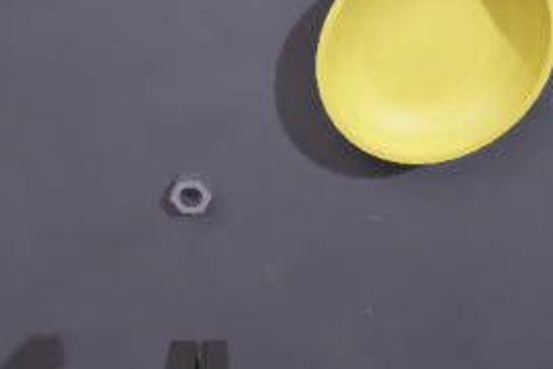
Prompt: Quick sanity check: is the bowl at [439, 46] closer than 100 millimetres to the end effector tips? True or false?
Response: false

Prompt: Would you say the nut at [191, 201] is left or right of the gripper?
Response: left

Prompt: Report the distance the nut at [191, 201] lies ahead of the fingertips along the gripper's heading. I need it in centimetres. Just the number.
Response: 10.5

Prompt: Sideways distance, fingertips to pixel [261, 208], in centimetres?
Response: 2.2 right

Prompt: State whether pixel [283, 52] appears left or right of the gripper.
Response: right

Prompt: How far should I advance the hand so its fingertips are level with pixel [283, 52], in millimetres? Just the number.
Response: 109

